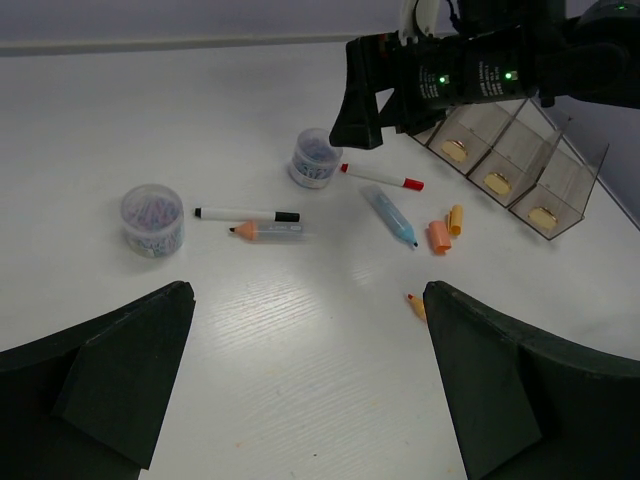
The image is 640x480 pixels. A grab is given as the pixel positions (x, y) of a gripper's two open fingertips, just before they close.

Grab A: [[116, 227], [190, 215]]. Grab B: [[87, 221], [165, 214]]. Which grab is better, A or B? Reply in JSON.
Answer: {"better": "A", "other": "finger_hits_object"}

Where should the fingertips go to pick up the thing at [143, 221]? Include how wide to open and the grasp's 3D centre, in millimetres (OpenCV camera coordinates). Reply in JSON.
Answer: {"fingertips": [[113, 229], [194, 218]], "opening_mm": 79, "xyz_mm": [-172, -23, 401]}

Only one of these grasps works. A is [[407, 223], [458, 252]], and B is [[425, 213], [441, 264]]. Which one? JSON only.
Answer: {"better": "B", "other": "blocked"}

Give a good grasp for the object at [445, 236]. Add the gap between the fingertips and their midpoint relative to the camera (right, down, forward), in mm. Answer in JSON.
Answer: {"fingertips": [[427, 217], [446, 259]], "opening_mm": 65, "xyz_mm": [153, -10, 524]}

